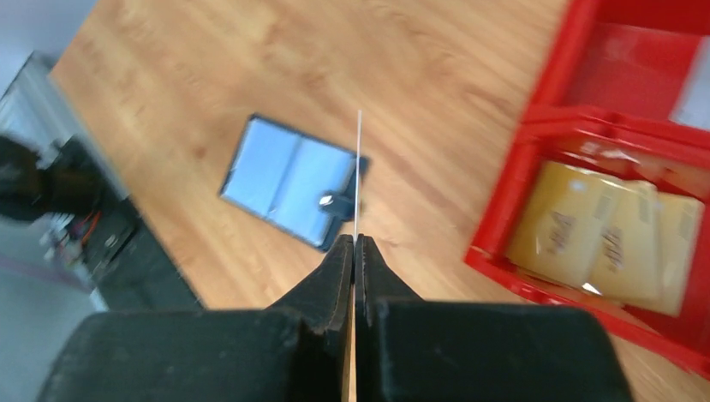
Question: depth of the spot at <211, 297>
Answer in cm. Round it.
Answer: 42 centimetres or so.

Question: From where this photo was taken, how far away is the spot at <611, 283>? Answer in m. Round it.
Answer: Close to 0.27 metres.

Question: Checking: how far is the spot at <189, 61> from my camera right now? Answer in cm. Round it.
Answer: Its depth is about 48 centimetres.

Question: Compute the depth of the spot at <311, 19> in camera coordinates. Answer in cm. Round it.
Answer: It's about 41 centimetres away.

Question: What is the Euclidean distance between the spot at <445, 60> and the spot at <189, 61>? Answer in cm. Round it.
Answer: Somewhere around 33 centimetres.

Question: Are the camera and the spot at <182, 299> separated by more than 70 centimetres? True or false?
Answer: false

